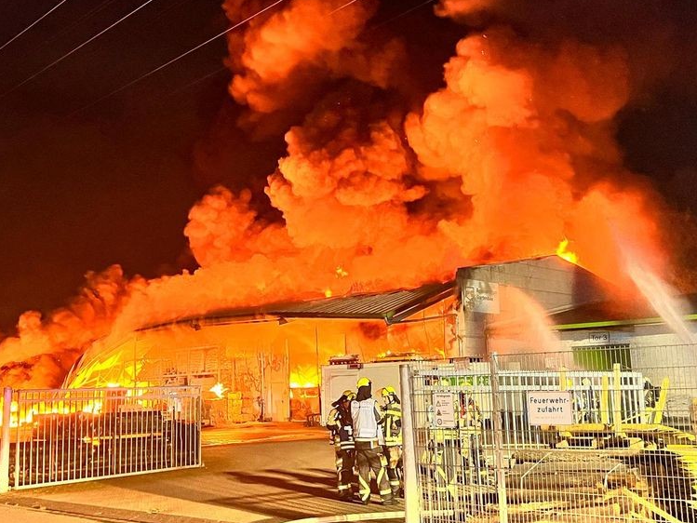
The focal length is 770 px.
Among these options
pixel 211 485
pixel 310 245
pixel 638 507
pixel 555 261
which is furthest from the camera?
pixel 310 245

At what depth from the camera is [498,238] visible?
34742 millimetres

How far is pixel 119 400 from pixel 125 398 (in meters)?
0.13

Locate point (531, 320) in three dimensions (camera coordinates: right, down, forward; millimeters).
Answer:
(5823, 1881, 24576)

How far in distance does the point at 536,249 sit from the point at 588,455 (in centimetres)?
2620

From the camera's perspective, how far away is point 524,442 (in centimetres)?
916

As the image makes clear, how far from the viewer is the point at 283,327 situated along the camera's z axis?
32.0 metres

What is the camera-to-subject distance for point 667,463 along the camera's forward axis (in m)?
8.01

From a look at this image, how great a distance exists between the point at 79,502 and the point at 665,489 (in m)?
8.62

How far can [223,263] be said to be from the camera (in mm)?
39404

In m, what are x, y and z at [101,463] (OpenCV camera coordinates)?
(-4.87, 3.99, 15.07)

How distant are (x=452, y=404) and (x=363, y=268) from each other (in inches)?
1196

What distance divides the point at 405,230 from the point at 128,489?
30.3m

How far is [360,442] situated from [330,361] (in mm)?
13356

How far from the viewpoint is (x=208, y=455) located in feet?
62.5

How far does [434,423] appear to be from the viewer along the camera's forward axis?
337 inches

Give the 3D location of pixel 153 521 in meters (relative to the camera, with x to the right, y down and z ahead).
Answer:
(-2.64, 3.51, 10.32)

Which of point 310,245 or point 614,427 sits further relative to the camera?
point 310,245

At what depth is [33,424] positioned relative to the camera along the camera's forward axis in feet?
45.4

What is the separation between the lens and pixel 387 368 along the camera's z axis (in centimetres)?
2259

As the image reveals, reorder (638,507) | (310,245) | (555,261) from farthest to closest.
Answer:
(310,245), (555,261), (638,507)

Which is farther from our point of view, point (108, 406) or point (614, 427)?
point (108, 406)

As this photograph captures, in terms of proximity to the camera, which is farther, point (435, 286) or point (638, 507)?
point (435, 286)
